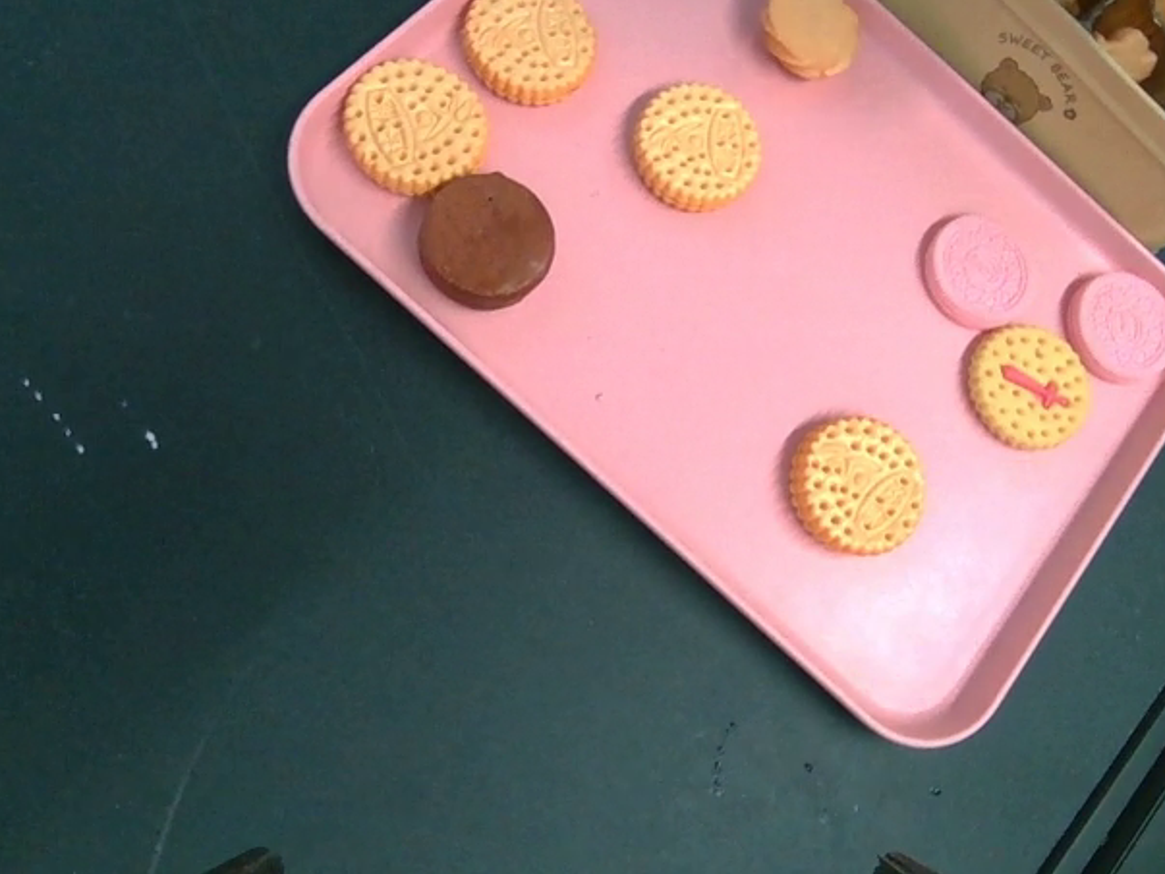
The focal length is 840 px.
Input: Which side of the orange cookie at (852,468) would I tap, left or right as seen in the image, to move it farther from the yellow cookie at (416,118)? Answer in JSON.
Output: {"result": "left"}
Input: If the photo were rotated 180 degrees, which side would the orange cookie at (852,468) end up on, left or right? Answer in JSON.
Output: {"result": "left"}
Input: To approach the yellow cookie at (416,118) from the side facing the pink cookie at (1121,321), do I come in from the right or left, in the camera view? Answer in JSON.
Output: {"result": "right"}
